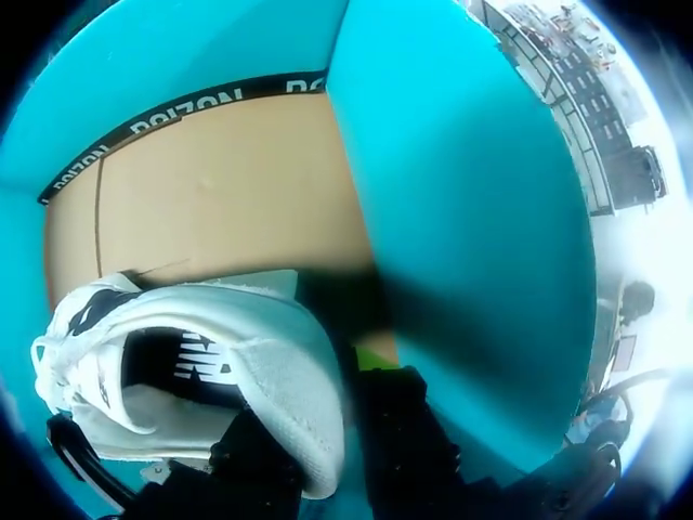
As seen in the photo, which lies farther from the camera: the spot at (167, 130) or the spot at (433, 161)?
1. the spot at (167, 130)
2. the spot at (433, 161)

1.

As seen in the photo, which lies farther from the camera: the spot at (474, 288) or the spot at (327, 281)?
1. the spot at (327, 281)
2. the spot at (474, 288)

1.

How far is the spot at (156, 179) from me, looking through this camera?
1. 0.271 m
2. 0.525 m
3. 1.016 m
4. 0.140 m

4.

